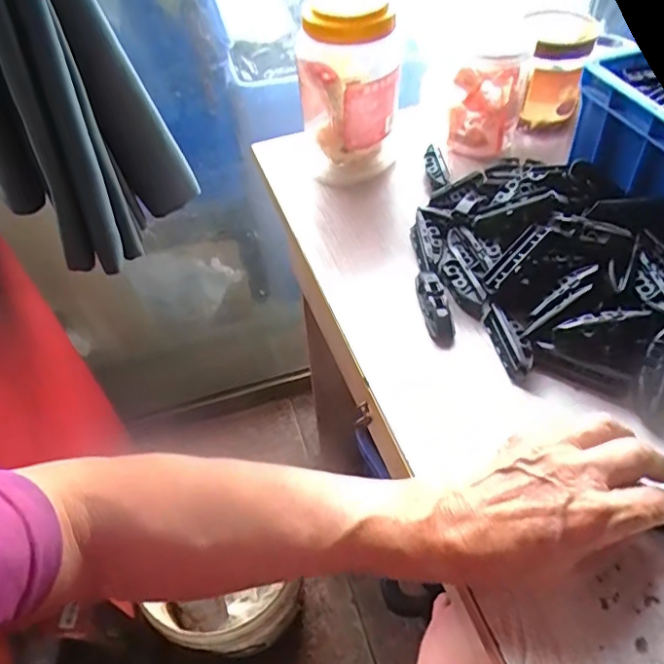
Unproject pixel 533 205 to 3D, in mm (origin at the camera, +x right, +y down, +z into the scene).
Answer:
(172, -108, 482)

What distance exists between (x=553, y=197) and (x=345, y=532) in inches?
12.91

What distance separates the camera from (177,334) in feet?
4.616

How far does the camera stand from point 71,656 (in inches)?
36.48

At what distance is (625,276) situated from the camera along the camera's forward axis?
17.43 inches

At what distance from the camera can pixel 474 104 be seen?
0.573m

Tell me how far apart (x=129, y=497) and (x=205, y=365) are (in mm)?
1158

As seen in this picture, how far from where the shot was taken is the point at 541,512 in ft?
1.008

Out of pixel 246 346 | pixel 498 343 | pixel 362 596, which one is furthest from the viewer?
pixel 246 346

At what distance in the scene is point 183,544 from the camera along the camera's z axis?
0.318 metres

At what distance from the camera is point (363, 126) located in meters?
0.550

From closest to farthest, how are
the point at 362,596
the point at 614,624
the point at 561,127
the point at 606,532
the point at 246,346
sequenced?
1. the point at 606,532
2. the point at 614,624
3. the point at 561,127
4. the point at 362,596
5. the point at 246,346

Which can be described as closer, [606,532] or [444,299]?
[606,532]

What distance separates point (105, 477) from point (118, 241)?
1.324 feet

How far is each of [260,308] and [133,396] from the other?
1.413ft

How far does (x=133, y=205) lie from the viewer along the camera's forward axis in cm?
68.3

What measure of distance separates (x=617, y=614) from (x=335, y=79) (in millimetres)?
461

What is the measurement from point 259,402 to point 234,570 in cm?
101.4

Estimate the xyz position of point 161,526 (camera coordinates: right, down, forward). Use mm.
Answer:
(-96, 109, 318)

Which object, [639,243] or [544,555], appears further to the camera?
[639,243]

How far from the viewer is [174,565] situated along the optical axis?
322 millimetres

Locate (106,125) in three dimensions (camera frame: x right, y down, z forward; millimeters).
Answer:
(-206, -189, 517)

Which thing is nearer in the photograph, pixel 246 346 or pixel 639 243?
pixel 639 243
